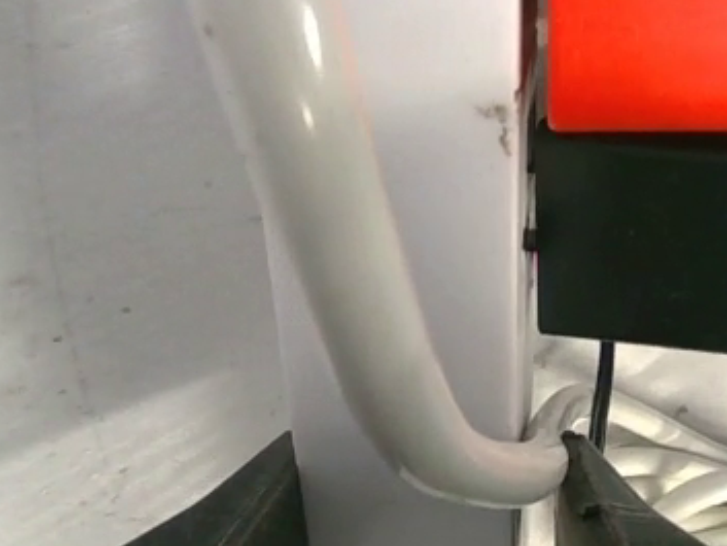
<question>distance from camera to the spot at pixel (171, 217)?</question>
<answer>6.0 inches, roughly.</answer>
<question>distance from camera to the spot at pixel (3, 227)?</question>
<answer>5.6 inches, roughly.</answer>
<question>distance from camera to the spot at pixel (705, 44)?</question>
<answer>3.7 inches, roughly.</answer>
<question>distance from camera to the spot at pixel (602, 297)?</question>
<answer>4.8 inches, roughly.</answer>
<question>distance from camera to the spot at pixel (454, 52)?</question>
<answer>3.9 inches, roughly.</answer>
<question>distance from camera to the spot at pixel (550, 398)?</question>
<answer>7.7 inches, roughly.</answer>
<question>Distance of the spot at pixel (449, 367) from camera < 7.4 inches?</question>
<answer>yes</answer>
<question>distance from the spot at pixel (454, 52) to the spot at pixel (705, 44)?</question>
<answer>It's about 1.1 inches.</answer>
